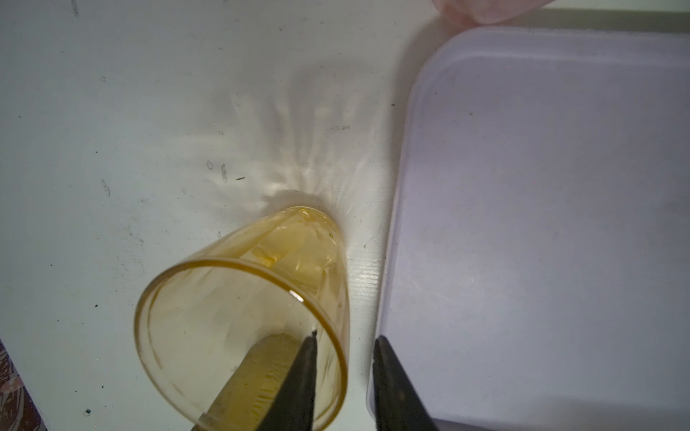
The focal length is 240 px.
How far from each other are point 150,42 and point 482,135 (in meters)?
0.202

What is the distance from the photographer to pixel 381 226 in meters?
0.161

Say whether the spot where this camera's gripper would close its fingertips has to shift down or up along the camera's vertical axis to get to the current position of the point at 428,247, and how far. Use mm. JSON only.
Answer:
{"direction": "up", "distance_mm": 28}

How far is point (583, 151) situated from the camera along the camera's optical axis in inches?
5.09

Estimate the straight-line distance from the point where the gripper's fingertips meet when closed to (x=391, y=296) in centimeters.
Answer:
8.6

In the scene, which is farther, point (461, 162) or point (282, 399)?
point (461, 162)

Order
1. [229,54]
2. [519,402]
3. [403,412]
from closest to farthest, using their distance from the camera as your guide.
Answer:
[403,412] < [229,54] < [519,402]

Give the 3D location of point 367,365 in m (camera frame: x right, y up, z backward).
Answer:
(0.019, -0.119, -0.198)

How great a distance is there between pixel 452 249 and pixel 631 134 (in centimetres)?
10.3

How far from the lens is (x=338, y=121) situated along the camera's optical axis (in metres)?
0.146

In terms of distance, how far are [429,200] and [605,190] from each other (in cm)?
9.3

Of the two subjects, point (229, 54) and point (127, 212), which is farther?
point (127, 212)

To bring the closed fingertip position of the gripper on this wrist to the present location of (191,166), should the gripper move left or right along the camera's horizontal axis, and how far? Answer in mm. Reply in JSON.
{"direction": "left", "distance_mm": 104}

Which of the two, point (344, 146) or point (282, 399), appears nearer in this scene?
point (282, 399)

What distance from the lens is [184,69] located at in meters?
0.149

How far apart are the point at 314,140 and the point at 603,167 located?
0.527 feet

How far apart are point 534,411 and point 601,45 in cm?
22.9

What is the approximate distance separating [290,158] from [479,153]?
0.370 ft

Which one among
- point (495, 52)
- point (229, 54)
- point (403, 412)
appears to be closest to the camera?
point (403, 412)

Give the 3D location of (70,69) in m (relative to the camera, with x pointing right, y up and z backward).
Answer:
(-0.178, 0.086, -0.158)

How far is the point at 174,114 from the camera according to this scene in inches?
6.22

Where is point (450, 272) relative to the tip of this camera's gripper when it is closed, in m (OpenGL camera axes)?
(0.071, 0.012, -0.066)

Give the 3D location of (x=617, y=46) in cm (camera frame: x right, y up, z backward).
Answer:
(12.8, 7.1, -11.3)

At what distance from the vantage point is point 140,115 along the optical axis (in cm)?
16.1

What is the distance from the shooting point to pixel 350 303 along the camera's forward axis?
182 millimetres

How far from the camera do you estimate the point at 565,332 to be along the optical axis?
16.2 cm

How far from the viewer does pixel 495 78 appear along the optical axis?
0.125 meters
